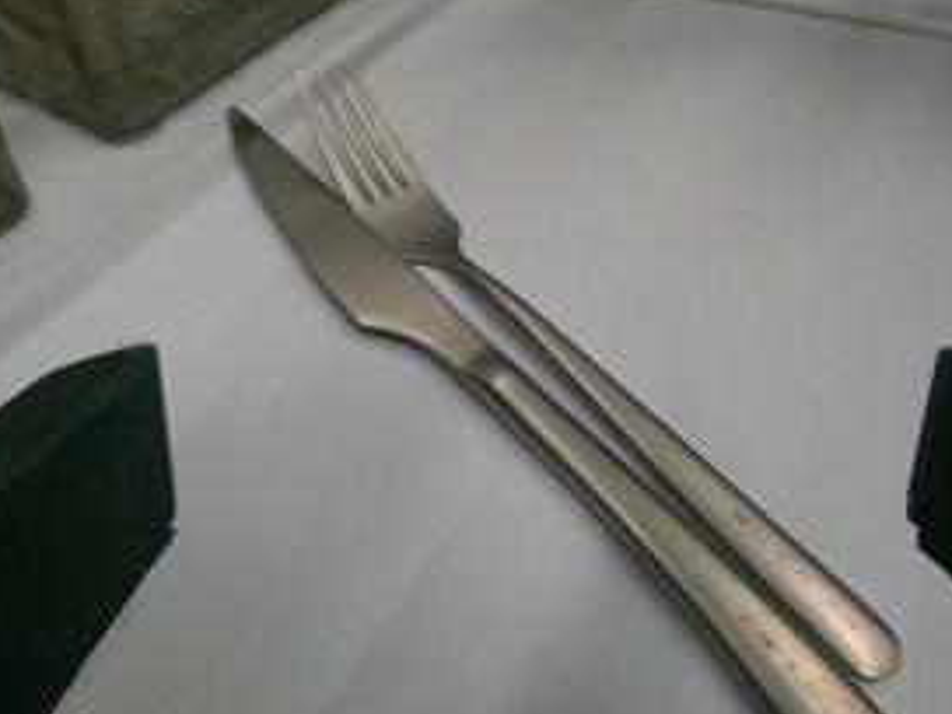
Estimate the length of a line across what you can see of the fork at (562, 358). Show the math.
Physical size: about 22.1 cm
Edges: (297, 81), (868, 678)
Size in the image = sqrt((868 - 297)^2 + (678 - 81)^2) = 826 px
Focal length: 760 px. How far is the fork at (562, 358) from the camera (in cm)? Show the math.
Distance = focal length * physical size / size in the image = 760 * 22.1 / 826 = 20.3 cm
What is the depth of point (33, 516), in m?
0.063
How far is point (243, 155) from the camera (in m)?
0.219
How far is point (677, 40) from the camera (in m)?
0.288
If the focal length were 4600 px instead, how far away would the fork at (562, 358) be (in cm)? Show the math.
Distance = focal length * physical size / size in the image = 4600 * 22.1 / 826 = 123.1 cm
